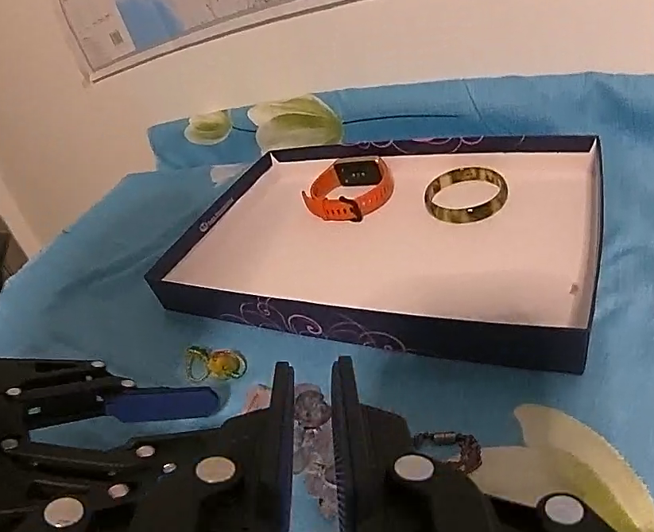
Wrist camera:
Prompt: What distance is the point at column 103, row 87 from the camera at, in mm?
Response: Depth: 683 mm.

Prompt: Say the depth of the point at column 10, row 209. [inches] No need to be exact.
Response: About 48 in.

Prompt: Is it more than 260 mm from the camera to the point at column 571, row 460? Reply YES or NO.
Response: NO

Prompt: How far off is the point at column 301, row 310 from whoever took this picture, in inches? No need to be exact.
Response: I'd estimate 11 in.

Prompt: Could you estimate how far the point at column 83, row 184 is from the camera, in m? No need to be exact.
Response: Around 0.92 m.

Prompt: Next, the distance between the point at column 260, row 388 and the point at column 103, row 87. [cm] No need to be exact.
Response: Looks like 63 cm.

